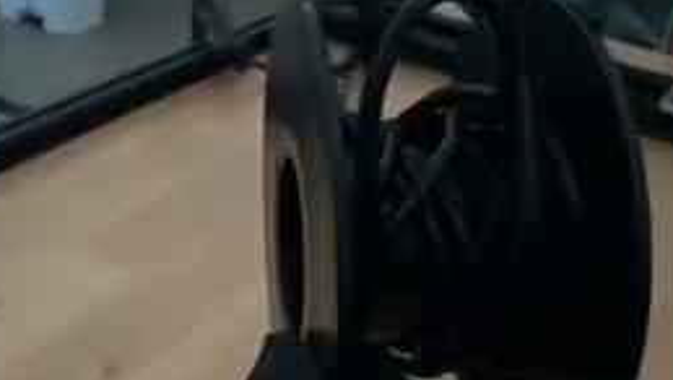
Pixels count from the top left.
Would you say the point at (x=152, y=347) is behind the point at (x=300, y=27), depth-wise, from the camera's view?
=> yes
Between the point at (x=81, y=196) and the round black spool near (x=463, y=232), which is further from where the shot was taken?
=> the point at (x=81, y=196)
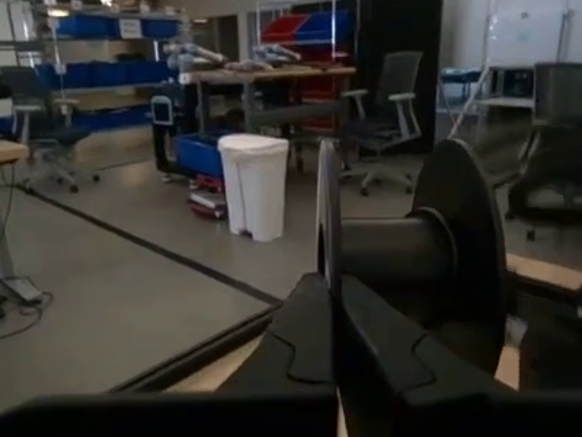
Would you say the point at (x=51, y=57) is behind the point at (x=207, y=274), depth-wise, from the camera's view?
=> yes
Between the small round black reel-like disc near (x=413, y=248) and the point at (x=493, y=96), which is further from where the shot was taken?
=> the point at (x=493, y=96)
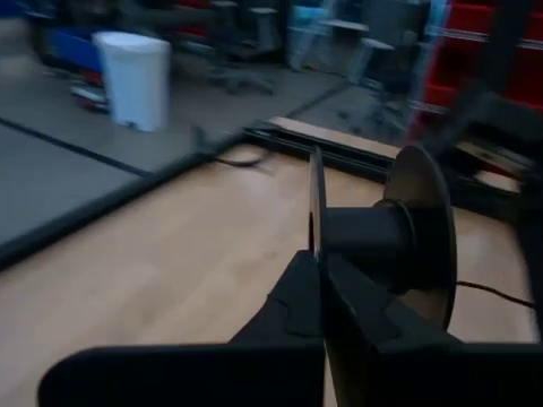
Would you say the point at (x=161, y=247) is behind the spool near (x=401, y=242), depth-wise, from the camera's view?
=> yes
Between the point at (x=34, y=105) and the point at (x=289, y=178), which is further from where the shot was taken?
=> the point at (x=34, y=105)
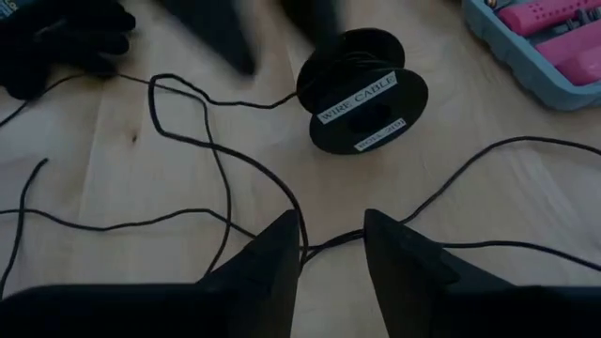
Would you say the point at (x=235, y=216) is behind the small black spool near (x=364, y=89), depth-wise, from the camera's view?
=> yes
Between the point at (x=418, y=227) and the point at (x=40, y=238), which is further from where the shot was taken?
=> the point at (x=40, y=238)
